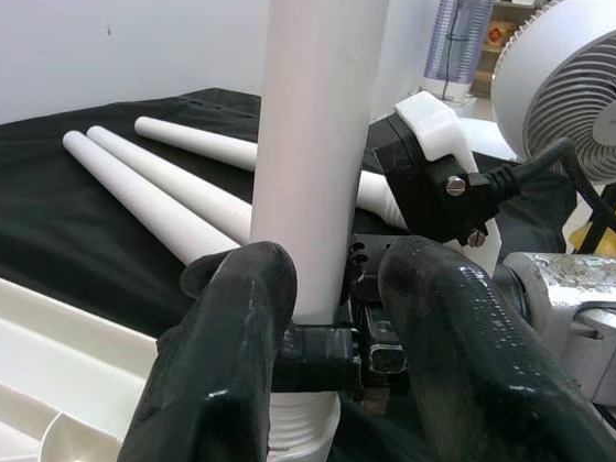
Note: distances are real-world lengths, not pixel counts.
Q: distance between point (432,301) and point (311,83)? Tell me briefly.
It's about 98 mm.
Q: distance between point (558,334) and point (148,243)? Tell me briefly.
It's about 293 mm.
Q: distance between point (248,334) and point (531,307)? Tell me briefly.
It's about 158 mm.
